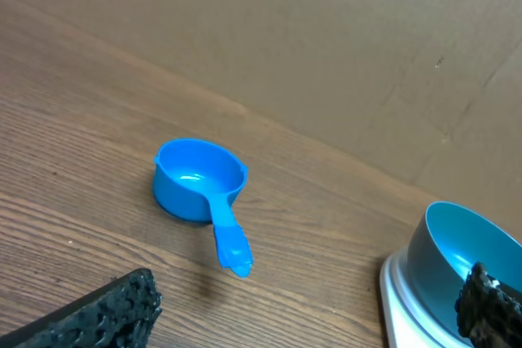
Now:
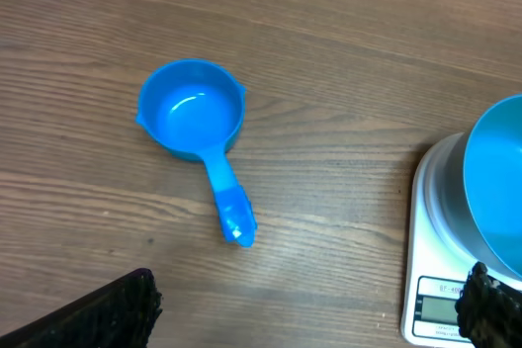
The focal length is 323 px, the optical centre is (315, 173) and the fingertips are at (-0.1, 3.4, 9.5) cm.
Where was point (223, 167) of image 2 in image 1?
[225, 210]
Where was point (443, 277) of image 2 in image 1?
out of view
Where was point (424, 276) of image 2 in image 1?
out of view
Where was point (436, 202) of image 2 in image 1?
[408, 287]
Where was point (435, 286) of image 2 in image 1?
out of view
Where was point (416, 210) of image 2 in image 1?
[389, 301]
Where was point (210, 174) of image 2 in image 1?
[212, 213]
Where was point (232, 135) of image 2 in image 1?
[235, 192]
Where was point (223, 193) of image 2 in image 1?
[224, 228]
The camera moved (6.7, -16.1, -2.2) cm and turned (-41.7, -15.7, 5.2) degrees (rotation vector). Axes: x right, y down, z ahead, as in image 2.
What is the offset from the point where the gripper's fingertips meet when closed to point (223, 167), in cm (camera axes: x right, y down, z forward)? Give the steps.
Match in image 1: (225, 210)
Lens distortion: small
Without the rotation = (225, 210) rotated by (41.7, 15.7, -5.2) degrees = (303, -46)
Disparity in y = -46 - 167 = -213 px
Pixels from centre = -46 - 173 = -219 px
Depth = (focal length * move down - pixels from centre * move ahead) / disparity = (323 * (-16.1) - (-219) * (-2.2)) / (-213) = (-5200.3 - 481.8) / (-213) = -5682.1 / (-213) = 26.7 cm
Right of the camera = (x - centre x) * depth / focal length = (223 - 315) * 26.7 / 323 = -7.6 cm
Down from the camera = (y - centre y) * depth / focal length = (167 - 173) * 26.7 / 323 = -0.5 cm
From the fingertips = (right, down, depth) - fingertips = (-7.6, -0.5, 26.7) - (-0.1, 3.4, 9.5) = (-7.5, -3.9, 17.2) cm
Is that point where the fingertips would close? no
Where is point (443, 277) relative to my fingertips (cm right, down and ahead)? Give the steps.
Match in image 1: out of view, so can't triangulate
Depth ~ 30.7 cm
Right of the camera = (x - centre x) * depth / focal length = (443 - 315) * 30.7 / 323 = 12.2 cm
Down from the camera = (y - centre y) * depth / focal length = (277 - 173) * 30.7 / 323 = 9.9 cm
From the fingertips = (right, down, depth) - fingertips = (12.2, 9.9, 30.7) - (-0.1, 3.4, 9.5) = (12.3, 6.5, 21.2) cm
Is that point where the fingertips would close? no
